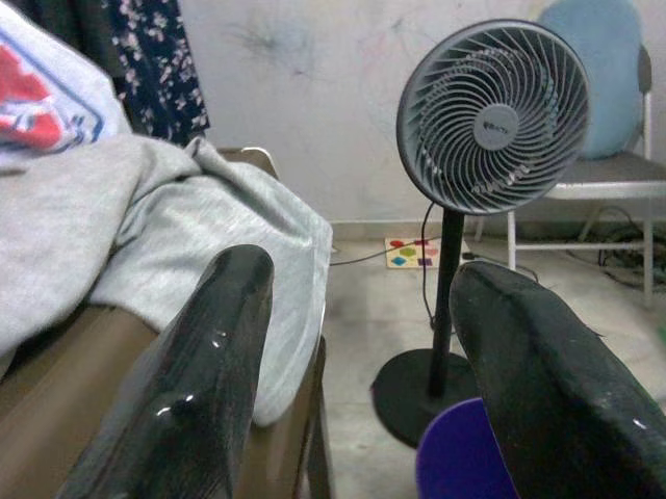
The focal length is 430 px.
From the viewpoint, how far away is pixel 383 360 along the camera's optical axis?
1.14 m

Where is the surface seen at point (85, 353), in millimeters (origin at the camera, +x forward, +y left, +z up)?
(187, 112, -47)

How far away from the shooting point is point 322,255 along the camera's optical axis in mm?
372

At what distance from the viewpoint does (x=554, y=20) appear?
125.0 cm

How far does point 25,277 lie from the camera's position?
0.588ft

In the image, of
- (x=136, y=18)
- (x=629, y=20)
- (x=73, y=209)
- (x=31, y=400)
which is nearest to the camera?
(x=31, y=400)

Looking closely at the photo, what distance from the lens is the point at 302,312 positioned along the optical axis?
305 millimetres

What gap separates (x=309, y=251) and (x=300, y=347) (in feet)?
0.23

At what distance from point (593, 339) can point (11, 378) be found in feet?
0.68

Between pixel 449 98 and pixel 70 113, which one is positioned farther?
pixel 449 98

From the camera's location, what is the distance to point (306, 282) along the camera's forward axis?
0.31 meters

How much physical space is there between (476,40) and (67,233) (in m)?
0.55

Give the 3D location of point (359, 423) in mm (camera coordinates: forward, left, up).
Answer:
(975, -55, -407)

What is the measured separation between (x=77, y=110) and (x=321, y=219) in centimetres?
22.4

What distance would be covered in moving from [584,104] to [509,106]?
0.11 meters

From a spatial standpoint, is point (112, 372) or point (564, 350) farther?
point (112, 372)

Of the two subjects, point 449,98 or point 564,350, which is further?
point 449,98

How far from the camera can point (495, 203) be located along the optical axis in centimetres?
63.5

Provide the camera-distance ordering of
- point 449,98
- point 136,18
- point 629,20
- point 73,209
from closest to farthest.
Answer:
point 73,209, point 449,98, point 136,18, point 629,20

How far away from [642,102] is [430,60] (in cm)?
111.7

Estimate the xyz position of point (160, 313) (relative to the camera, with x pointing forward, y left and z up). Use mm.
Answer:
(218, 91, -34)

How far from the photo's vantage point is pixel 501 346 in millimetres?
77

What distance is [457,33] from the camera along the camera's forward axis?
0.56 m
